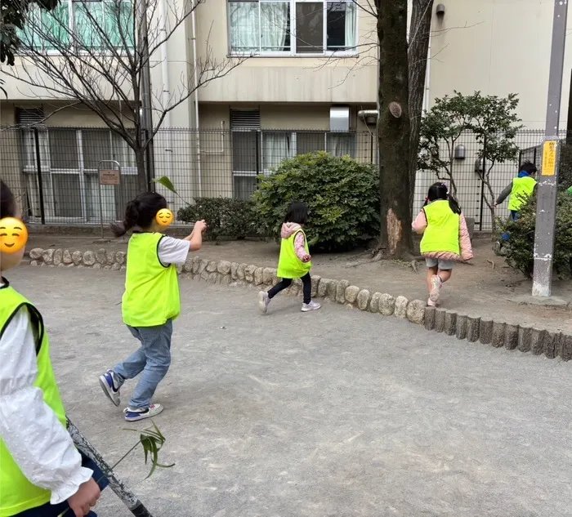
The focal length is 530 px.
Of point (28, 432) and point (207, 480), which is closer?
point (28, 432)

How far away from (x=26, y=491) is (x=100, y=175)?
10.4m

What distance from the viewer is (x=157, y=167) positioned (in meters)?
12.1

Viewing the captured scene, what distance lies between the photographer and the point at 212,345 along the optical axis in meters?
5.23

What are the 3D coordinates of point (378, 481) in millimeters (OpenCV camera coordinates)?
(501, 1204, 2844)

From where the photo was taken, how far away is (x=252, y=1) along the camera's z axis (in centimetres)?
1261

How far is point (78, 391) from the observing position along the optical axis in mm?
4113

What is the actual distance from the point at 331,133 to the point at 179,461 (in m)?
10.2

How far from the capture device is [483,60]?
40.6 ft

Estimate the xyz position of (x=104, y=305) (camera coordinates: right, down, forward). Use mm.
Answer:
(-2375, 619, 6883)

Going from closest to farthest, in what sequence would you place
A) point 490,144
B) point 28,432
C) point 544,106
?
point 28,432 → point 490,144 → point 544,106

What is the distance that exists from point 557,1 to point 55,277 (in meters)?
7.83

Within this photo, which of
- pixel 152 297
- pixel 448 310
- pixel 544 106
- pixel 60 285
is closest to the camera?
pixel 152 297

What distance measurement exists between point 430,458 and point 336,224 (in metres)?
5.75

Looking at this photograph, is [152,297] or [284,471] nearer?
[284,471]

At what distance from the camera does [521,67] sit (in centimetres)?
1232

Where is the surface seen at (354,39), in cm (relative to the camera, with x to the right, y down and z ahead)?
(165, -529, 1273)

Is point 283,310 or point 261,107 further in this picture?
point 261,107

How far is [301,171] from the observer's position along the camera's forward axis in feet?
28.8

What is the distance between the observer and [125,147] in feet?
41.7

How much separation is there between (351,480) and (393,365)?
1892 millimetres

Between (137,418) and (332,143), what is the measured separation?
9.90 meters

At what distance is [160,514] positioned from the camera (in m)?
2.61
